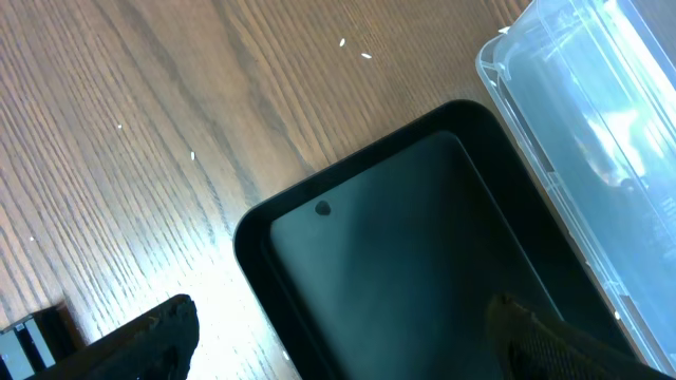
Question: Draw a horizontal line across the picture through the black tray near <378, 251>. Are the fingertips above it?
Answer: no

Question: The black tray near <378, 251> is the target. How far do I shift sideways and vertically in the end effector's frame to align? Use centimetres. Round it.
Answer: 3 right, then 8 down

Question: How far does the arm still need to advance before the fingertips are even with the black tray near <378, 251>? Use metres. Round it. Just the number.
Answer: 0.14

